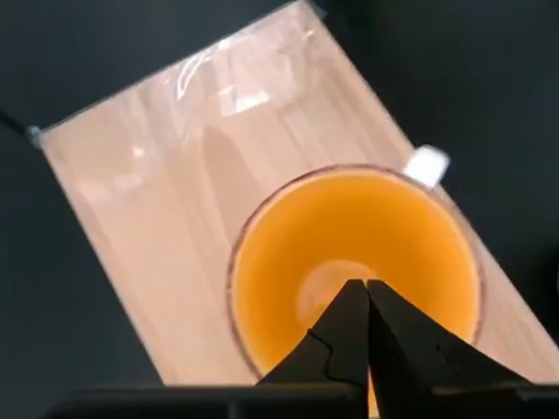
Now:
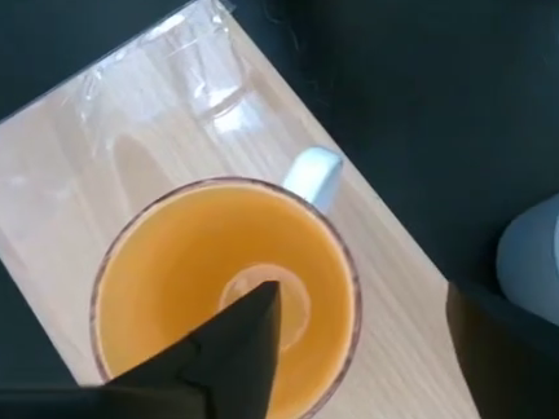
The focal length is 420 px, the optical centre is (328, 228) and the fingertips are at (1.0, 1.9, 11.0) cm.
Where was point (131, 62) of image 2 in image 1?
[223, 58]
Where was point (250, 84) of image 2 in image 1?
[333, 86]
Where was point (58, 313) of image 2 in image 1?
[139, 294]
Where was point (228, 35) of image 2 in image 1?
[316, 39]
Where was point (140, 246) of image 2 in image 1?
[271, 222]
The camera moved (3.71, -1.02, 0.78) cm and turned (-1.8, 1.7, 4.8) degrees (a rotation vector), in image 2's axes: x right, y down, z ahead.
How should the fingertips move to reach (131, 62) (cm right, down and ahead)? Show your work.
Match in image 1: (223, 58)
Lens distortion: small
Corrected for the turn = (223, 58) rotated by (1.8, -1.7, -4.8) degrees = (193, 51)
Parallax in x = 193 - 131 = 62 px
Pixels from centre = 193 - 328 = -135 px
Depth = (focal length × move right - pixels from centre × move ahead) / parallax = (420 × 3.71 - (-135) × 0.78) / 62 = (1558.2 - (-105.3)) / 62 = 1663.5 / 62 = 26.8 cm
Right of the camera ≈ -12.7 cm
Down from the camera ≈ -10.7 cm
Offset = (right, down, depth) - fingertips = (-12.7, -10.7, 26.8) - (1.0, 1.9, 11.0) = (-13.7, -12.6, 15.8) cm
If I closed now, would that point be between the fingertips? no
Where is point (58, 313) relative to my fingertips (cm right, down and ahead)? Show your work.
Match in image 1: (139, 294)
Lens distortion: small
Corrected for the turn = (139, 294) rotated by (1.8, -1.7, -4.8) degrees = (131, 298)
Parallax in x = 131 - 58 = 73 px
Pixels from centre = 131 - 328 = -197 px
Depth = (focal length × move right - pixels from centre × move ahead) / parallax = (420 × 3.71 - (-197) × 0.78) / 73 = (1558.2 - (-153.66)) / 73 = 1711.86 / 73 = 23.5 cm
Right of the camera ≈ -15.3 cm
Down from the camera ≈ 4.8 cm
Offset = (right, down, depth) - fingertips = (-15.3, 4.8, 23.5) - (1.0, 1.9, 11.0) = (-16.3, 2.9, 12.5) cm
If I closed now, would that point be between the fingertips? no
